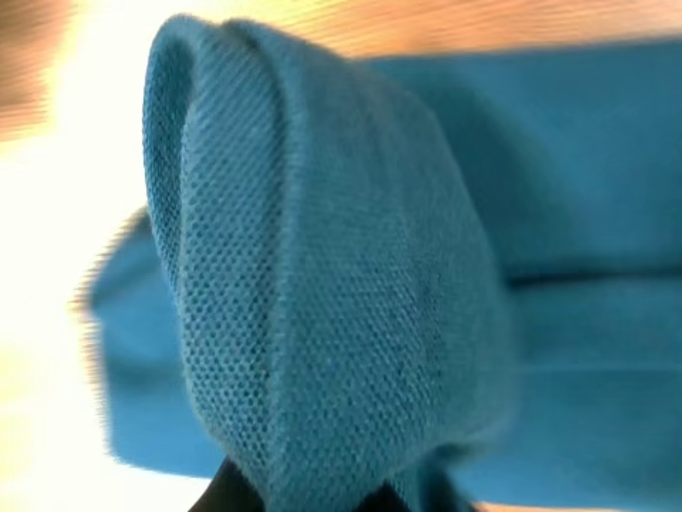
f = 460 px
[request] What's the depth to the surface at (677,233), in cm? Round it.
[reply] around 17 centimeters
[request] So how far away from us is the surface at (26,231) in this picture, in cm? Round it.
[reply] around 18 centimeters
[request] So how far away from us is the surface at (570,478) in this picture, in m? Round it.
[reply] around 0.19 meters
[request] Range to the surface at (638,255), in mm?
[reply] around 176 millimeters
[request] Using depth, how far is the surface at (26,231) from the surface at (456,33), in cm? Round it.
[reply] around 18 centimeters
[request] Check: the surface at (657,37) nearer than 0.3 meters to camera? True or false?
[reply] true
